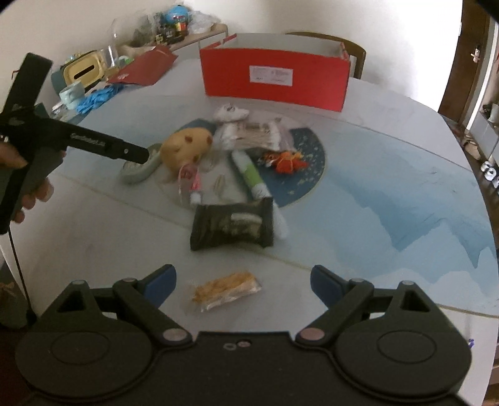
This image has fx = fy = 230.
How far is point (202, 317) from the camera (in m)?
0.183
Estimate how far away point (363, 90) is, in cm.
45.5
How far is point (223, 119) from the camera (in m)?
0.346
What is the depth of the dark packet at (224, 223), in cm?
21.6
